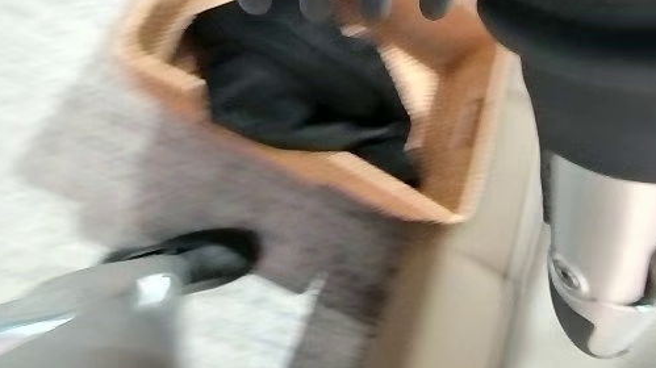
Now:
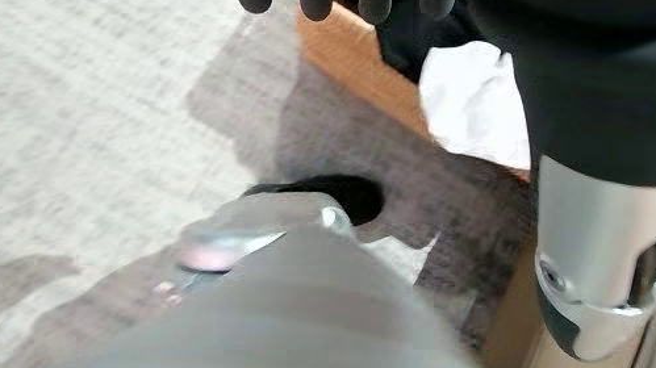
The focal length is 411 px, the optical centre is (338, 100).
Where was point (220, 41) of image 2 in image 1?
[59, 94]
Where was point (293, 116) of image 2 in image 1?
[156, 169]
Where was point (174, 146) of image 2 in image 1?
[6, 220]
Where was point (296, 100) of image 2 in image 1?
[159, 151]
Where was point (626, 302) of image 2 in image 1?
on the gripper
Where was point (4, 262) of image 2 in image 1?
out of view
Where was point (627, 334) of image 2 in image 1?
on the gripper
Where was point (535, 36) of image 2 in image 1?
on the gripper
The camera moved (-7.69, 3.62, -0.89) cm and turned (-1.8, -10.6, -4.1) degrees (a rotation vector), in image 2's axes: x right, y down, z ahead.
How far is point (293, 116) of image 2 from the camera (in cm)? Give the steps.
Match in image 1: (156, 169)
Lens distortion: small
With the camera's turn undone = (156, 169) rotated by (1.8, 10.6, 4.1) degrees = (238, 142)
Disparity in x = 238 - 293 = -55 px
Pixels from centre = 238 - 338 = -100 px
Depth = (focal length * move right - pixels from centre * move ahead) / disparity = (411 * (-7.69) - (-100) * (-0.89)) / (-55) = (-3160.59 - 89) / (-55) = -3249.59 / (-55) = 59.1 cm
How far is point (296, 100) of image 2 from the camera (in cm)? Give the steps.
Match in image 1: (159, 151)
Lens distortion: small
With the camera's turn undone = (159, 151) rotated by (1.8, 10.6, 4.1) degrees = (241, 126)
Disparity in x = 241 - 296 = -55 px
Pixels from centre = 241 - 338 = -97 px
Depth = (focal length * move right - pixels from centre * move ahead) / disparity = (411 * (-7.69) - (-97) * (-0.89)) / (-55) = (-3160.59 - 86.33) / (-55) = -3246.92 / (-55) = 59.0 cm
